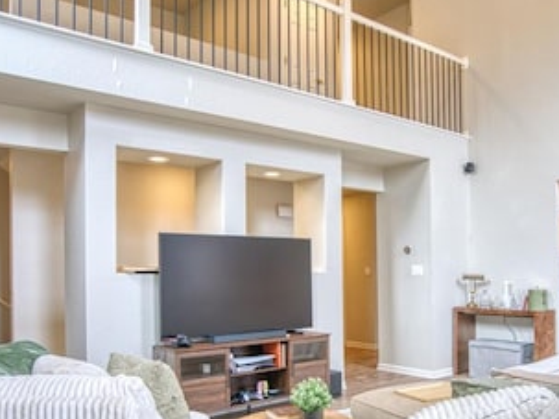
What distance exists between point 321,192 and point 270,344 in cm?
161

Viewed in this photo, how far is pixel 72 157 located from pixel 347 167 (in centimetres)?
289

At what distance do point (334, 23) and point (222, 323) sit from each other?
15.0ft

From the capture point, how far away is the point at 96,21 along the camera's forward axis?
5808mm

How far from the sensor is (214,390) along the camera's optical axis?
4384 millimetres

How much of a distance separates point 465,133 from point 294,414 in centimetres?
455

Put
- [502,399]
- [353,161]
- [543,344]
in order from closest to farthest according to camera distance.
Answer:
[502,399]
[543,344]
[353,161]

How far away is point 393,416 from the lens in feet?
6.54

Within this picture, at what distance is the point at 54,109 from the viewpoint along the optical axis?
466 cm

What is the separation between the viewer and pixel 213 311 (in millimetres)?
4599

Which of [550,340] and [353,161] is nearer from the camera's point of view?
[550,340]

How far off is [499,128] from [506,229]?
3.80 ft

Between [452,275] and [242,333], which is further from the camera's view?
[452,275]

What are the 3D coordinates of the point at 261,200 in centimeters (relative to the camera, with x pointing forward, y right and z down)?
(676, -18, -9)

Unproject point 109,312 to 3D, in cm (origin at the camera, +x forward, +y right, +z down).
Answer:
(440, -127, 81)

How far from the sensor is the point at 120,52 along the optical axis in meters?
4.23

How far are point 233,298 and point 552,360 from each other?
102 inches

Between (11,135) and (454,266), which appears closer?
(11,135)

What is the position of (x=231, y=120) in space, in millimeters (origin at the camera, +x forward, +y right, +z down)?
(4769, -362, -711)

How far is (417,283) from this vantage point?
6.06 meters

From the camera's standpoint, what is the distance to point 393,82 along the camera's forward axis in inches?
259

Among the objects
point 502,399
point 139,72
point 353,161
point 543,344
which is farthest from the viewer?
point 353,161

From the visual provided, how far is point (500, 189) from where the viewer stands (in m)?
5.97
